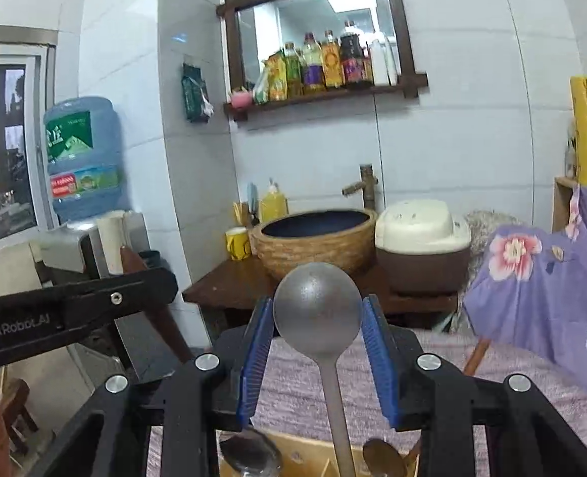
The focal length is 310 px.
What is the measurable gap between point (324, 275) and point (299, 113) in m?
1.09

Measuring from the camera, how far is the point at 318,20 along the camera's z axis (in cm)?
97.1

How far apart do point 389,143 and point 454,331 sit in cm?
68.2

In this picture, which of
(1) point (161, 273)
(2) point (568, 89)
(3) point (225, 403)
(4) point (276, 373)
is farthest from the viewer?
(2) point (568, 89)

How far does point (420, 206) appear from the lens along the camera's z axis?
74.8 cm

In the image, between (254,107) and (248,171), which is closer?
(254,107)

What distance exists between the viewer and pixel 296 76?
3.245 feet

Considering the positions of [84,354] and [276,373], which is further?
[84,354]

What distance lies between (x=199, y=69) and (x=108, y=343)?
3.238 feet

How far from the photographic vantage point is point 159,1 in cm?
73.2

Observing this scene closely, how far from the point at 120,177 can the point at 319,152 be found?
72.6cm

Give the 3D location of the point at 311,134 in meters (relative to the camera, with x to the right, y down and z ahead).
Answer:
(0.064, -0.385, 1.109)

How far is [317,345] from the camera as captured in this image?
0.379 feet

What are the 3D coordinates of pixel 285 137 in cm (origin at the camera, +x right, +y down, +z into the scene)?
(-3.5, -38.5, 114.6)

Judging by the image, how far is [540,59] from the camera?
0.72 meters

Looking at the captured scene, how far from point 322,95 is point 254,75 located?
35.3cm

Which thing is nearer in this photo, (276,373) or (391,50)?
(276,373)

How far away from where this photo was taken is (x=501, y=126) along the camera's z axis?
2.845 feet

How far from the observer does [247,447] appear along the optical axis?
0.496 feet

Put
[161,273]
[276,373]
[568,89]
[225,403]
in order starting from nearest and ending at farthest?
[225,403] → [161,273] → [276,373] → [568,89]

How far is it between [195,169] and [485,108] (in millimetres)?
1040

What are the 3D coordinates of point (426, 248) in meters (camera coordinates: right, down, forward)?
(0.280, 0.023, 0.614)

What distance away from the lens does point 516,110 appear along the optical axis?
827 millimetres
